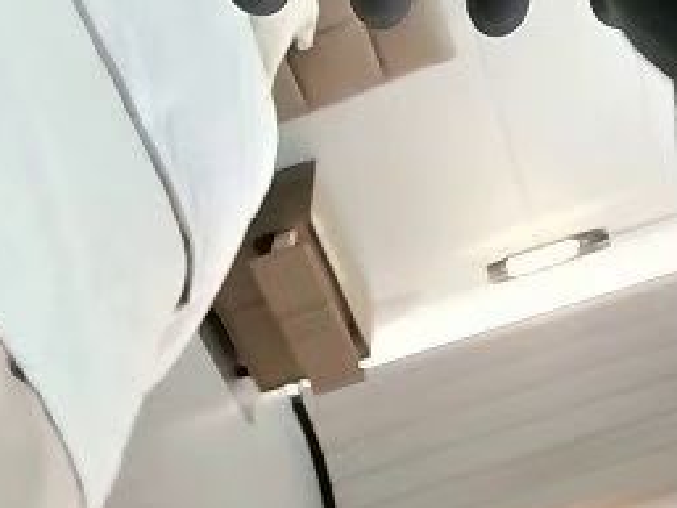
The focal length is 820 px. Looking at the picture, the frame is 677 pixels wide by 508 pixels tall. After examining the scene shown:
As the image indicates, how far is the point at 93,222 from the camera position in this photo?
68.5cm

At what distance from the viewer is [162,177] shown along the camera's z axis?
2.822ft

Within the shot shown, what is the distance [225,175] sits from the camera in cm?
100.5

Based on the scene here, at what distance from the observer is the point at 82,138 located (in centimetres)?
70.9

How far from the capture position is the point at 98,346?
2.110 ft

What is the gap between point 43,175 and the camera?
0.629 metres

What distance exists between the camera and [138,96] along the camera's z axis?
828 millimetres

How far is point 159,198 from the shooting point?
2.773 ft

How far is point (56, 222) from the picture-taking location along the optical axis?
2.074 feet
